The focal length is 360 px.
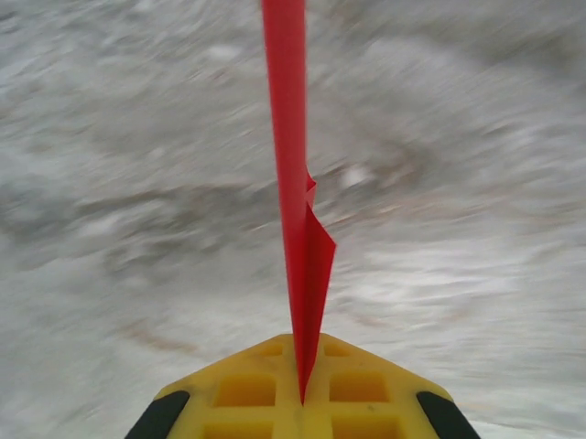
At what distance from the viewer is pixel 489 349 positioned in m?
0.247

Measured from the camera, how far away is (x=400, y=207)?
28.0 cm

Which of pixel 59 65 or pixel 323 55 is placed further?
pixel 59 65

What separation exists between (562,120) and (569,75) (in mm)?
40

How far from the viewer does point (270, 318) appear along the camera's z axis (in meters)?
0.276

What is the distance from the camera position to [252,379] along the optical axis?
69mm

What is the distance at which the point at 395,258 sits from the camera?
272 mm

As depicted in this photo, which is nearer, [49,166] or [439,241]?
[439,241]

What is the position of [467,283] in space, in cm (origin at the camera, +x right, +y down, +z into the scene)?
(12.3, 4.6, 25.9)

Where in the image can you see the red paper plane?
[286, 137]

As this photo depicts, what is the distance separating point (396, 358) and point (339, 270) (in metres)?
0.075

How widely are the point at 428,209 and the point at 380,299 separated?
0.257 ft

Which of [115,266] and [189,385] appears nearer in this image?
[189,385]

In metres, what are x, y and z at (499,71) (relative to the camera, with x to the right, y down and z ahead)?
(0.167, -0.123, 0.294)

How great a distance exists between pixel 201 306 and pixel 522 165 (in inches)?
10.74

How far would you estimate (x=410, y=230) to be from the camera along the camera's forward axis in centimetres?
27.5

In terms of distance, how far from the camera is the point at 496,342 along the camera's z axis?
24.7 cm

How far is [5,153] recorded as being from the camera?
1.165 ft
